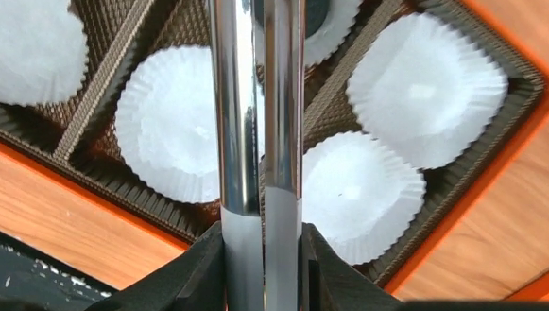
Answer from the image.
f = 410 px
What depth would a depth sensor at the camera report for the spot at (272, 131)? 11.1 centimetres
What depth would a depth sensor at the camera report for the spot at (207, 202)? 27.0 centimetres
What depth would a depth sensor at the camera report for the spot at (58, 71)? 24.4 centimetres
